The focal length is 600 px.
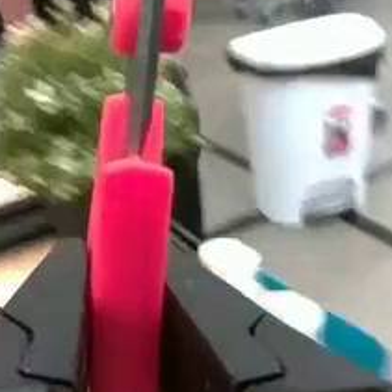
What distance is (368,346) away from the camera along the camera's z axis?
0.335m

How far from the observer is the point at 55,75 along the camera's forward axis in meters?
0.423

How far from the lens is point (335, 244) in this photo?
205.2 centimetres

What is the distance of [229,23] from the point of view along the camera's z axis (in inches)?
154.43

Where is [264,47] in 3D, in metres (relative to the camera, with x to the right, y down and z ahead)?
(0.203, -0.464, 1.951)

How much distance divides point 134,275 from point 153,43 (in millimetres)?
33

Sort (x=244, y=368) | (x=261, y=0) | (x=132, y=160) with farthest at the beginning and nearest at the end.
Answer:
1. (x=261, y=0)
2. (x=132, y=160)
3. (x=244, y=368)

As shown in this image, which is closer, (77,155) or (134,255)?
(134,255)

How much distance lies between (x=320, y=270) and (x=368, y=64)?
0.621 m

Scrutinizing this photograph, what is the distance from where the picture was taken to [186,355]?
76 millimetres

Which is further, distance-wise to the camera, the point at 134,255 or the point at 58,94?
the point at 58,94

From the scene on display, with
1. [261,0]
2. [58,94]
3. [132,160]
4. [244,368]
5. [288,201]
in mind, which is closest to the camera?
[244,368]

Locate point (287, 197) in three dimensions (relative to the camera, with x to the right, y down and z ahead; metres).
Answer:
(0.279, 0.003, 2.082)

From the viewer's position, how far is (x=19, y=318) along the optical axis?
0.233ft

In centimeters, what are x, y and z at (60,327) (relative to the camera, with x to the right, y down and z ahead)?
(-1.6, 1.6, 7.0)

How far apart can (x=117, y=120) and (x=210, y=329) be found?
0.120 ft

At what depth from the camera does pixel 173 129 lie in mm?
443

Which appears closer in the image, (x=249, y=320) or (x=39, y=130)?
(x=249, y=320)

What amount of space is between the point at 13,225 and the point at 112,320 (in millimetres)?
512

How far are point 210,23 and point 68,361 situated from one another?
408.4 cm

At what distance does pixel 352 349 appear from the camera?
0.330 meters

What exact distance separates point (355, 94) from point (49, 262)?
6.338 feet

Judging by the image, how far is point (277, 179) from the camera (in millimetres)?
2058
